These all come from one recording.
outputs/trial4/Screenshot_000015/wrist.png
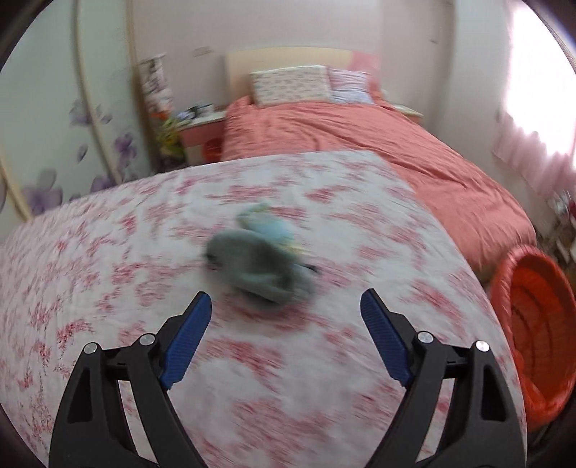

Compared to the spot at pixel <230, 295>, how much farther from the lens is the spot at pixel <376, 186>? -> With the spot at pixel <230, 295> set to zero depth, the spot at pixel <376, 186> sits at 11.0 cm.
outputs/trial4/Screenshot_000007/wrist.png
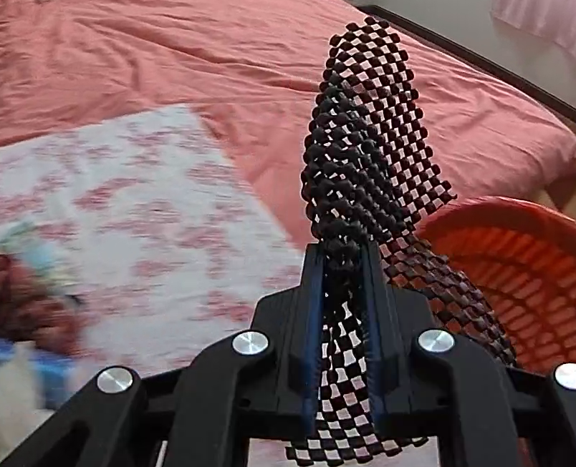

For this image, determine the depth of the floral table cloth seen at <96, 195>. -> Judging by eye, the floral table cloth seen at <96, 195> is 36.6 cm from the camera.
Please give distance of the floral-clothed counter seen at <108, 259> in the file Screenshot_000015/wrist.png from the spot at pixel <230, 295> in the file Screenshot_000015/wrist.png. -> The spot at pixel <230, 295> in the file Screenshot_000015/wrist.png lies at a distance from the floral-clothed counter seen at <108, 259> in the file Screenshot_000015/wrist.png of about 17.3 cm.
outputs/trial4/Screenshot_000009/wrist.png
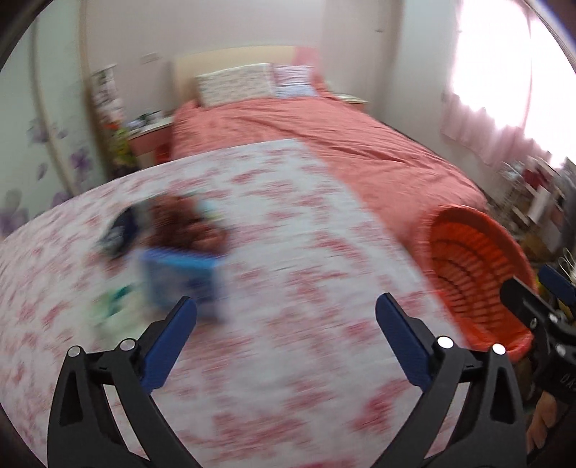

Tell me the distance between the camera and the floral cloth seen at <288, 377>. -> Judging by eye, the floral cloth seen at <288, 377> is 14.3 cm from the camera.
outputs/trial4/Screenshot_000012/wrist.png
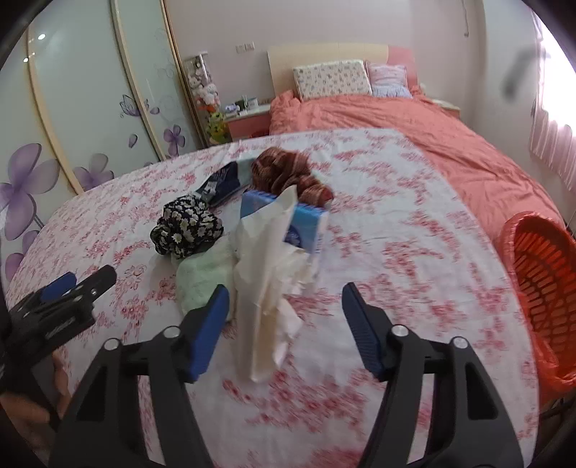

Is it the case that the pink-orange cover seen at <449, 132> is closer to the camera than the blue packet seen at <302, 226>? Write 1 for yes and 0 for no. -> 0
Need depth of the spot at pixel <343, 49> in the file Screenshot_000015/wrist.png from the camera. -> The camera depth at the spot at pixel <343, 49> in the file Screenshot_000015/wrist.png is 155.8 cm.
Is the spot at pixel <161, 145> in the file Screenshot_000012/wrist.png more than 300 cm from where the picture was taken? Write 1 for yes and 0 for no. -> 0
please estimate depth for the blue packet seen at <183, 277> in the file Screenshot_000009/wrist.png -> The z-distance from the camera to the blue packet seen at <183, 277> in the file Screenshot_000009/wrist.png is 15.4 cm.
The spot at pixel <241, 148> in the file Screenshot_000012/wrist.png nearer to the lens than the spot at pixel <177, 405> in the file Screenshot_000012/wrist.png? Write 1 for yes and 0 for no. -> 0
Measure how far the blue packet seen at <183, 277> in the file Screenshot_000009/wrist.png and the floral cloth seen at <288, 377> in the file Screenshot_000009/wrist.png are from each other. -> Measured in 3D, the distance from the blue packet seen at <183, 277> in the file Screenshot_000009/wrist.png to the floral cloth seen at <288, 377> in the file Screenshot_000009/wrist.png is 11.0 cm.
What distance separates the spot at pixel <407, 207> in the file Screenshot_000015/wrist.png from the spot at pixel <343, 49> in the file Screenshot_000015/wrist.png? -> The Euclidean distance from the spot at pixel <407, 207> in the file Screenshot_000015/wrist.png to the spot at pixel <343, 49> in the file Screenshot_000015/wrist.png measures 225.1 cm.
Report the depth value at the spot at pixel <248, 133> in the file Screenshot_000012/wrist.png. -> In camera coordinates, the spot at pixel <248, 133> in the file Screenshot_000012/wrist.png has a depth of 183.1 cm.
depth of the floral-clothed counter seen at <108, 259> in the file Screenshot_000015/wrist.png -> Relative to the camera, the floral-clothed counter seen at <108, 259> in the file Screenshot_000015/wrist.png sits at a depth of 20.5 cm.
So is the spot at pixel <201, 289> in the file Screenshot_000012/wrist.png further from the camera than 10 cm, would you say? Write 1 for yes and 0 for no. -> 1
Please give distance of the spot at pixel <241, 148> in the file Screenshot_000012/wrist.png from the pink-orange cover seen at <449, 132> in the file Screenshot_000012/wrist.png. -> The direct distance between the spot at pixel <241, 148> in the file Screenshot_000012/wrist.png and the pink-orange cover seen at <449, 132> in the file Screenshot_000012/wrist.png works out to 130.8 cm.
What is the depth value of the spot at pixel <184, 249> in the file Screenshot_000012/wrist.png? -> Relative to the camera, the spot at pixel <184, 249> in the file Screenshot_000012/wrist.png sits at a depth of 18.8 cm.
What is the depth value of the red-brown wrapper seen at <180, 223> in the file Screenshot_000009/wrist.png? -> Along the camera's viewing axis, the red-brown wrapper seen at <180, 223> in the file Screenshot_000009/wrist.png is 17.5 cm out.
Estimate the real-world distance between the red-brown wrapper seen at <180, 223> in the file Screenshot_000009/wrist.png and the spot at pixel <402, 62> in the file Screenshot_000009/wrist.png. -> Going straight from the red-brown wrapper seen at <180, 223> in the file Screenshot_000009/wrist.png to the spot at pixel <402, 62> in the file Screenshot_000009/wrist.png covers 320.7 cm.
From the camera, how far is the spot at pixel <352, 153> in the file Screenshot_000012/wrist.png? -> Looking through the camera, the spot at pixel <352, 153> in the file Screenshot_000012/wrist.png is about 31.6 cm away.
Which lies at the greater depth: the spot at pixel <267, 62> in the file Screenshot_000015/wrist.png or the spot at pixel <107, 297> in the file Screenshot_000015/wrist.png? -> For the spot at pixel <267, 62> in the file Screenshot_000015/wrist.png versus the spot at pixel <107, 297> in the file Screenshot_000015/wrist.png, the deeper object is the spot at pixel <267, 62> in the file Screenshot_000015/wrist.png.
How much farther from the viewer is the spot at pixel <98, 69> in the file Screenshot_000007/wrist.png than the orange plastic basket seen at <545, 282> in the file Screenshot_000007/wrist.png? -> Seen from the camera, the spot at pixel <98, 69> in the file Screenshot_000007/wrist.png lies further off than the orange plastic basket seen at <545, 282> in the file Screenshot_000007/wrist.png by about 62.3 cm.
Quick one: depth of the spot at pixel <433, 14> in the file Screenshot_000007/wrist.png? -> The distance from the camera to the spot at pixel <433, 14> in the file Screenshot_000007/wrist.png is 259.1 cm.
